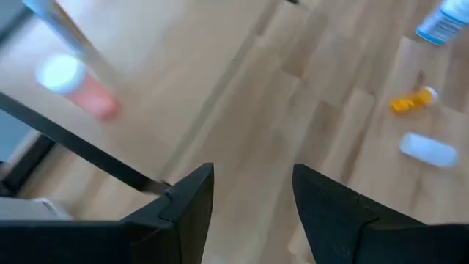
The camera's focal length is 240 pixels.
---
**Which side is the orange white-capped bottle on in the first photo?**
left

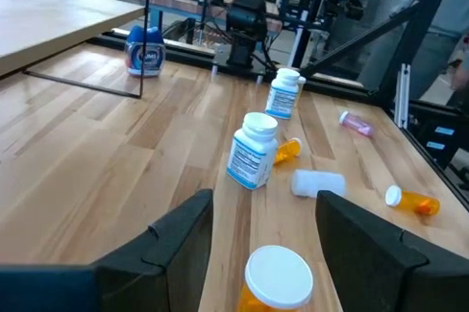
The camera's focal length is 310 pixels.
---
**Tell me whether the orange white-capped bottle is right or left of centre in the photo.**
right

